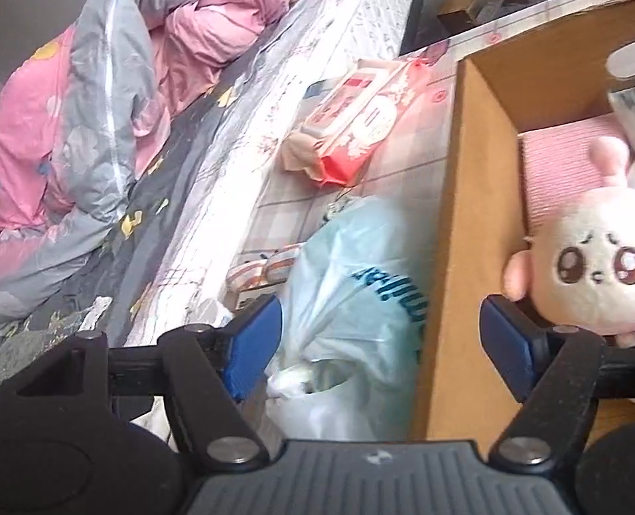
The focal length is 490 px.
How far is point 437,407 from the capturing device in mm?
211

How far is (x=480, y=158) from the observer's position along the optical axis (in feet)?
1.028

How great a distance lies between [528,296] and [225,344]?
240mm

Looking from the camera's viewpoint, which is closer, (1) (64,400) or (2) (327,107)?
(1) (64,400)

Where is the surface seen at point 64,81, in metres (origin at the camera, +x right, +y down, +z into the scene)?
(-0.695, -0.444, 1.153)

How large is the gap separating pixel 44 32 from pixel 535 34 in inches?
130.56

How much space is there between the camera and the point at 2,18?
8.633 feet

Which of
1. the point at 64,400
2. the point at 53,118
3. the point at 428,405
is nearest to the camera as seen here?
the point at 64,400

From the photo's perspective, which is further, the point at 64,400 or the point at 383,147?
the point at 383,147

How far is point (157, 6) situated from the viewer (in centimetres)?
103.9

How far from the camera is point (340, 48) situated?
934 mm

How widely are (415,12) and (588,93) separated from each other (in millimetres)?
1093

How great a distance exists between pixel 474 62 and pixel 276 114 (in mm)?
451

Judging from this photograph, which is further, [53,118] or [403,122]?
[53,118]

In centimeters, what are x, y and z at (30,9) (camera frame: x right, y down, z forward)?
(-190.7, -148.4, 250.5)

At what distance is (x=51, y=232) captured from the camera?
1121mm

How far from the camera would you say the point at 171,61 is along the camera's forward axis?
1180mm

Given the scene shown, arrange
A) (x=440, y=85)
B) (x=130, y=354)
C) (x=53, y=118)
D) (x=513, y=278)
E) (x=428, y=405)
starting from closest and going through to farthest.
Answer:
(x=130, y=354) → (x=428, y=405) → (x=513, y=278) → (x=440, y=85) → (x=53, y=118)

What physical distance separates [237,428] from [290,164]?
584 millimetres

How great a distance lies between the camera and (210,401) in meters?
0.075

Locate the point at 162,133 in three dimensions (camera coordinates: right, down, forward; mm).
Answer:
(-399, -302, 1189)

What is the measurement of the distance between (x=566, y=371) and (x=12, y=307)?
137.3cm

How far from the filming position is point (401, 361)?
25.2 cm
